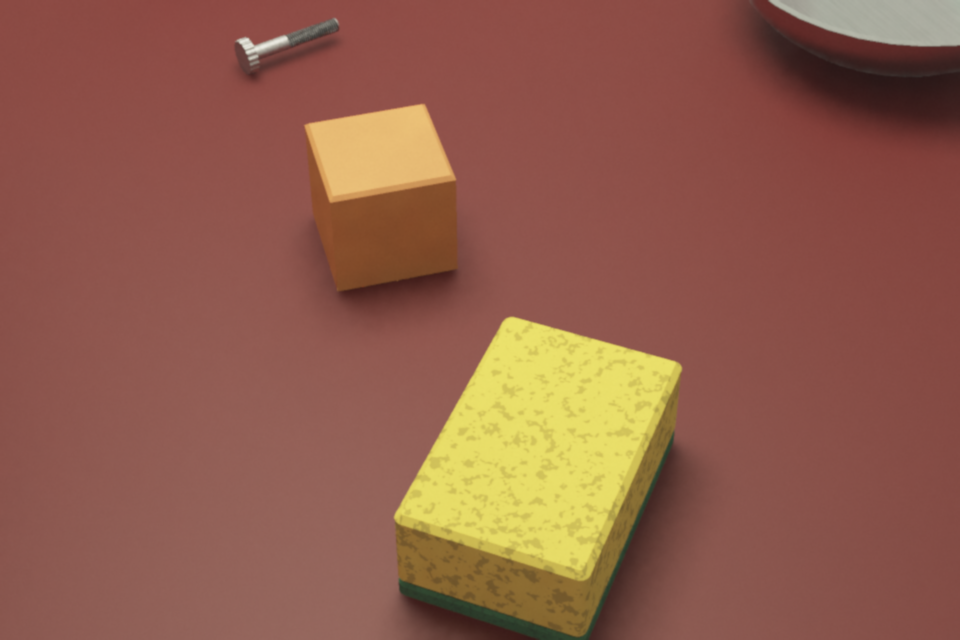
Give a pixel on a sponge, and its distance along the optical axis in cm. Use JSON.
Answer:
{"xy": [538, 481], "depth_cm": 50.0}

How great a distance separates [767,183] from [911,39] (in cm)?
11.0

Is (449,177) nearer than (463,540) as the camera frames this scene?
No

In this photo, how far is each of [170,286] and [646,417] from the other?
7.41 inches

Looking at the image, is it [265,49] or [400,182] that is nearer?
[400,182]

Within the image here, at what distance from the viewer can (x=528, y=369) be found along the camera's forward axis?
53.2 centimetres

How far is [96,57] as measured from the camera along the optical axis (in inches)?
27.93

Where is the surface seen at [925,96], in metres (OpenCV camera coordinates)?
(0.176, -0.088, 0.688)

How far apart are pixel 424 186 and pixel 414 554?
142 millimetres

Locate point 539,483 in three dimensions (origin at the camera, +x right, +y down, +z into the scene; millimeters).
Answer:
(17, 47, 499)

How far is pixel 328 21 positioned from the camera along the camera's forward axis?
0.710m

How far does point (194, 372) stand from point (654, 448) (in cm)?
15.9

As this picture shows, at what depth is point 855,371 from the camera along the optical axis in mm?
580

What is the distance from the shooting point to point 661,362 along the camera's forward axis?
533 mm

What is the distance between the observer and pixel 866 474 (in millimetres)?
548

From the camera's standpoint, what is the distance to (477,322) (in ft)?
1.961

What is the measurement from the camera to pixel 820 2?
0.728 metres

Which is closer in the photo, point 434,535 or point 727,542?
point 434,535
